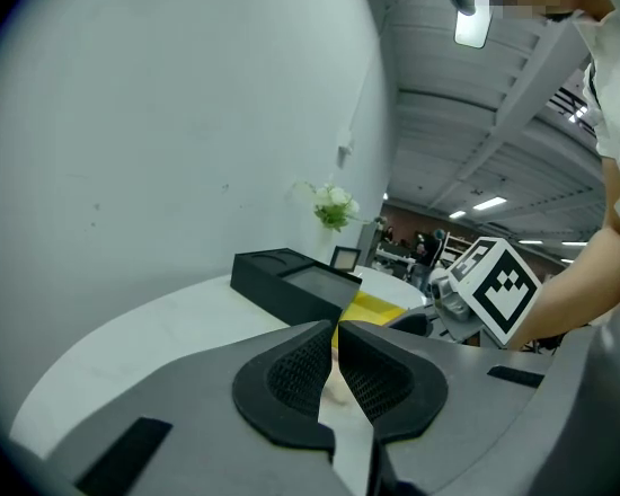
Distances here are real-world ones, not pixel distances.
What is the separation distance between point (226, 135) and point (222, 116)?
40mm

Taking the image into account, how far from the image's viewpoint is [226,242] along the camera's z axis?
40.7 centimetres

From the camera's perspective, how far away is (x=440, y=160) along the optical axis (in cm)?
217.5

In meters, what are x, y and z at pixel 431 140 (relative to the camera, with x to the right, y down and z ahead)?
(1.712, -1.552, 1.822)

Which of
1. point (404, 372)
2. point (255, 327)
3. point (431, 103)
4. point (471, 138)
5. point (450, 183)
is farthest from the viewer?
point (450, 183)

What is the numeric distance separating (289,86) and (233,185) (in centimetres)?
31.7

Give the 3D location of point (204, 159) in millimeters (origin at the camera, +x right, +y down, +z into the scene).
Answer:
(-213, -171, 292)

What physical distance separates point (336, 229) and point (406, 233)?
12.148 feet

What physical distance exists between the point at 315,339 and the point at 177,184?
13.69 inches

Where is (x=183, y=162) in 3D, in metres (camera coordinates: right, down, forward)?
(-0.237, -0.152, 0.260)

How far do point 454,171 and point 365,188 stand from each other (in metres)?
2.46

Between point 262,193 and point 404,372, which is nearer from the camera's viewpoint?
point 404,372

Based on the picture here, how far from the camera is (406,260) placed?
3.28 metres

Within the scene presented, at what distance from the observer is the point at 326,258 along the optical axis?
0.60m

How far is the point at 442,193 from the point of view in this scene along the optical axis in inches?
109.77

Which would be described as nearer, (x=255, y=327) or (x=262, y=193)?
(x=255, y=327)

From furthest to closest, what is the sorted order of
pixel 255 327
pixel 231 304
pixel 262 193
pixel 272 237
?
pixel 272 237
pixel 262 193
pixel 231 304
pixel 255 327

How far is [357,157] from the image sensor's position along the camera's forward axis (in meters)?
0.93

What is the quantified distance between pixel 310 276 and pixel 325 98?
24.34 inches

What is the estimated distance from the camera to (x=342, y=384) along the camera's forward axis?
0.21m

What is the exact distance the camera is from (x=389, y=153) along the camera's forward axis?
1716 mm

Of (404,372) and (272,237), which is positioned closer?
(404,372)

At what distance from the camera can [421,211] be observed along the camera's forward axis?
11.171ft
